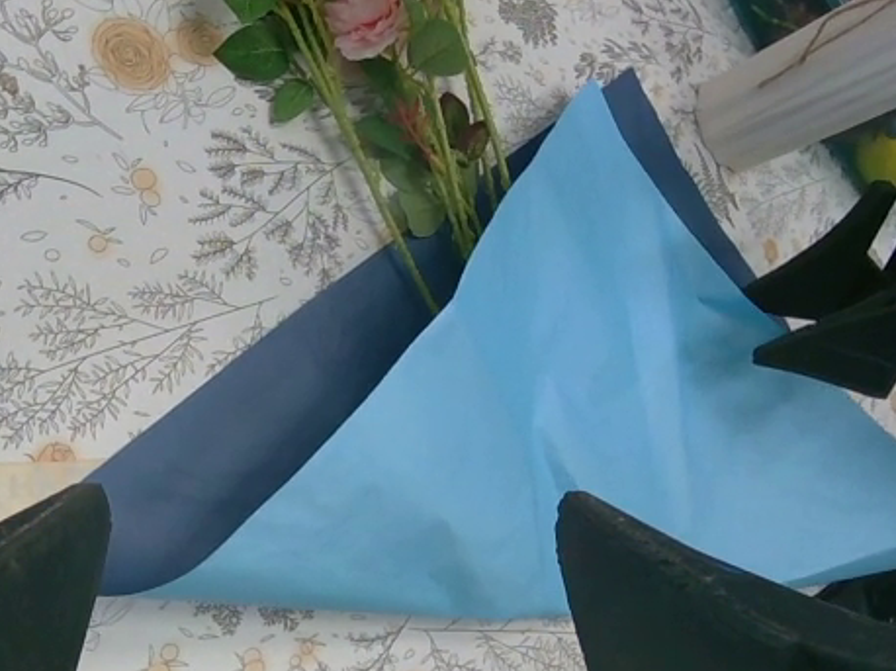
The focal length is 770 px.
From the jaws, how far left or right is the pink rose at [366, 20]? A rough figure will do.

Right by 15 mm

In this image, is the blue paper at [583, 362] less than 700 mm from the tips of the fingers?
1. Yes
2. No

1

How deep is the pink rose at [366, 20] relative to the fingertips, in the gripper's pointing direction?
1. 347 mm
2. 902 mm
3. 559 mm
4. 1454 mm

1

